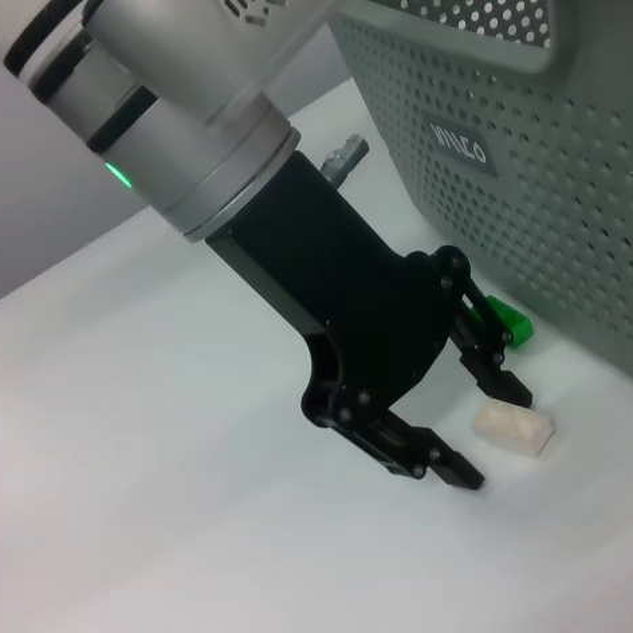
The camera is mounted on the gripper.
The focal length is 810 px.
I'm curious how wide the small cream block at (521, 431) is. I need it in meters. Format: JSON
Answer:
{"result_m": 0.018}
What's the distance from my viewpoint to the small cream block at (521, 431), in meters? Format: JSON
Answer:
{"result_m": 0.343}
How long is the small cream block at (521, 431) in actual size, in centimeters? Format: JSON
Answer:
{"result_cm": 3.3}
